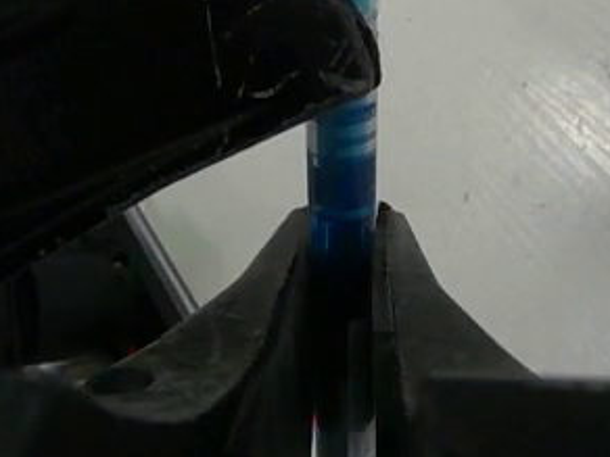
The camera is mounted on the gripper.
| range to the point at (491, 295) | 32 cm |
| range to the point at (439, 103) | 33 cm |
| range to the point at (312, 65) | 10 cm |
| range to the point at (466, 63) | 32 cm |
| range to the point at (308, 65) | 10 cm |
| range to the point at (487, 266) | 32 cm |
